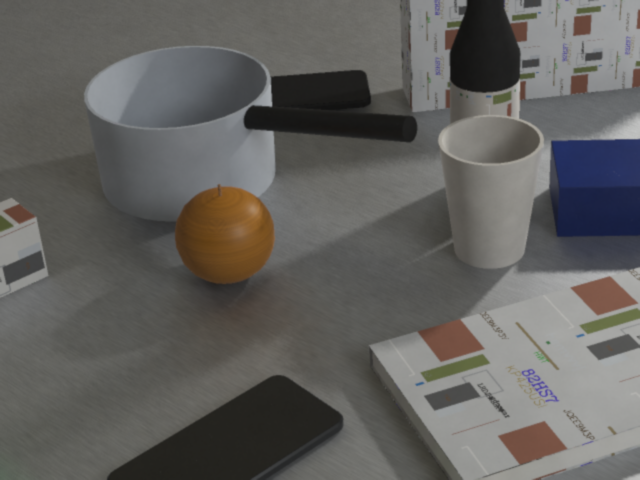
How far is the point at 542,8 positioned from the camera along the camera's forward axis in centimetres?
129.2

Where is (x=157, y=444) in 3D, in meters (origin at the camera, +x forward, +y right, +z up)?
(0.925, -0.114, -0.143)

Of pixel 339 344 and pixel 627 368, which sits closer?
pixel 627 368

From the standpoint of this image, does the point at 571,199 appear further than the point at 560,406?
Yes

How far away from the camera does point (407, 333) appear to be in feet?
3.376

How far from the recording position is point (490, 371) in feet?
3.126

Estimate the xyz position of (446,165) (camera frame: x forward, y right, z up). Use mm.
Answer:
(1057, 101, 60)

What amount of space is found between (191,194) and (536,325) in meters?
0.346

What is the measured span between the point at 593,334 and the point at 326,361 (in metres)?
0.201

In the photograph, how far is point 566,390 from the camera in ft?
3.052

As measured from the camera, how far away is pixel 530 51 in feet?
4.316

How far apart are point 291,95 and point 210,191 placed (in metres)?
0.311

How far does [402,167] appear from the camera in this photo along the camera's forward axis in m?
1.245

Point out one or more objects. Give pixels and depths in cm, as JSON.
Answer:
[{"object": "pot", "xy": [207, 150], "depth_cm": 115.3}]

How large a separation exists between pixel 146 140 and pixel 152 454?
328mm

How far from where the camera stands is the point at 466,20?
3.614 ft

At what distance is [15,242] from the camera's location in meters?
1.090
